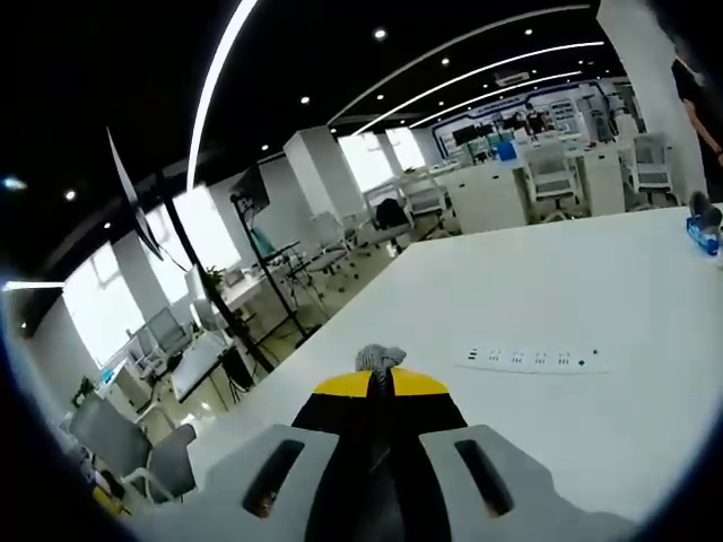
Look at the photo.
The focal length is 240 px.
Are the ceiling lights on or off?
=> They are on.
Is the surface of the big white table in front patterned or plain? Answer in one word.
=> Plain
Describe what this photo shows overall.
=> The photo is a wide, fisheye view of an office with a dark ceiling, strip lights, bright windows, and many desks and chairs. In front is a large white table with a white power strip on it, and a gripper with yellow tips reaches in from the bottom. Part of a person in dark clothing can be seen at the right edge.
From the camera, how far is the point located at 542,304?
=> 401 millimetres.
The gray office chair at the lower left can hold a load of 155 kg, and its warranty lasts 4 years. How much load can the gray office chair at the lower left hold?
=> It can hold a load of 155 kg.
